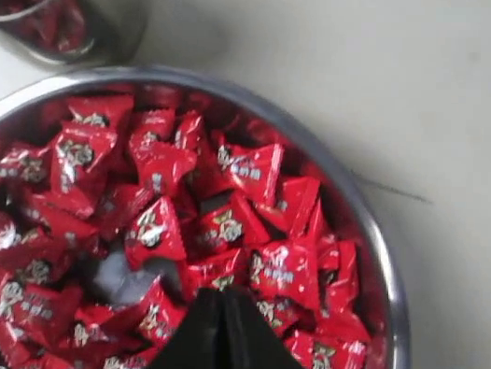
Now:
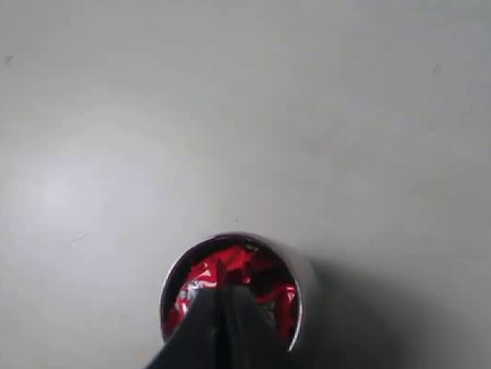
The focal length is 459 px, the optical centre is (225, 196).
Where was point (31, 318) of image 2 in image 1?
out of view
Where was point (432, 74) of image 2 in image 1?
out of view
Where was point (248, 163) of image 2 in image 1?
out of view
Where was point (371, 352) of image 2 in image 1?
[199, 41]
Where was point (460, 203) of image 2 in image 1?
out of view
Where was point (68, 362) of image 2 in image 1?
out of view
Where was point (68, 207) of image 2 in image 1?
out of view
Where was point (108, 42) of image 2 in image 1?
out of view
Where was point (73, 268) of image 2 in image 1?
out of view
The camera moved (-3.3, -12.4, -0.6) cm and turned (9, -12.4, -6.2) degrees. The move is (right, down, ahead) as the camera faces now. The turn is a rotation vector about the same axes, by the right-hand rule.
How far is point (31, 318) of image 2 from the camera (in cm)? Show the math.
In image 1: out of view, so can't triangulate
Depth ≈ 32.5 cm
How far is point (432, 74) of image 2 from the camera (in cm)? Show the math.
In image 1: out of view, so can't triangulate
Depth ≈ 27.1 cm
